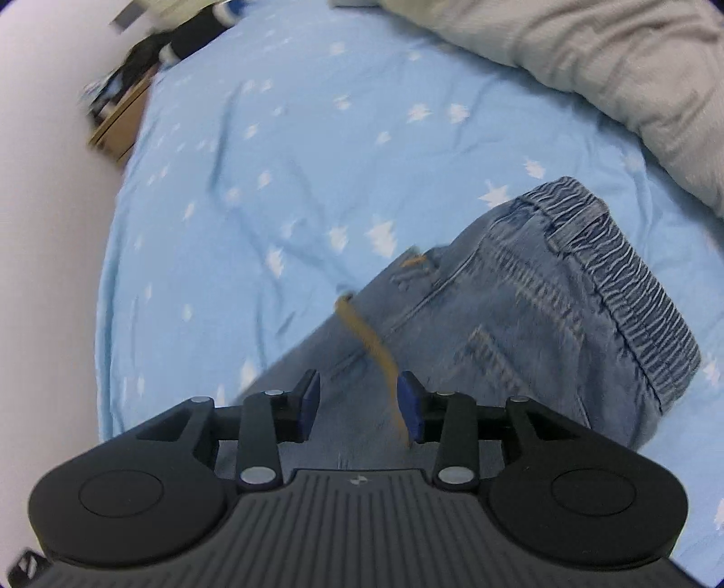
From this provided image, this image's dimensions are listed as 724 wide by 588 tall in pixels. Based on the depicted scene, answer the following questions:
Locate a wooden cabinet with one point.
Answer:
[120, 129]

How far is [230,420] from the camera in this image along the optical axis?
8.3cm

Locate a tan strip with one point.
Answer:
(371,339)

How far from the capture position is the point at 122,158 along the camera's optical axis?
1.002m

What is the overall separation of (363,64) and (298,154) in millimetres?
172

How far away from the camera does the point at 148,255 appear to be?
433 mm

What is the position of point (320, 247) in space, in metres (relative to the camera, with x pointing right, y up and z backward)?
(-0.039, 0.049, -0.305)

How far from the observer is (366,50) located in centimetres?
38.5

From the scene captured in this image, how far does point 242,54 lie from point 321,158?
490mm

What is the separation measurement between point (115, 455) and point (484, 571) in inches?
2.93

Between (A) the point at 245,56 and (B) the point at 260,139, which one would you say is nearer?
(B) the point at 260,139

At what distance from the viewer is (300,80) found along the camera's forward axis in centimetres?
41.9

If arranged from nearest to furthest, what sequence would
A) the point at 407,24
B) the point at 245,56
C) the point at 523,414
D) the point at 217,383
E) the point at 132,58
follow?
the point at 523,414 < the point at 217,383 < the point at 407,24 < the point at 245,56 < the point at 132,58

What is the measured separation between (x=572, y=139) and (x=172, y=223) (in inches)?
20.17

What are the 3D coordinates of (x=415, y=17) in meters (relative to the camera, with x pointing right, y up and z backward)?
(0.070, 0.374, -0.322)

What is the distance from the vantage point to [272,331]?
300mm

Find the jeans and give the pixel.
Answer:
(521,317)

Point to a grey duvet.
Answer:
(611, 59)

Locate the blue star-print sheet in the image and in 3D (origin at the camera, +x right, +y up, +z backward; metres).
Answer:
(272, 181), at (-0.105, 0.138, -0.363)

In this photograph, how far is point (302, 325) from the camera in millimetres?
290

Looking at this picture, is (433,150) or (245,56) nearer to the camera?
(433,150)

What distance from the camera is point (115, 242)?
1.629 feet
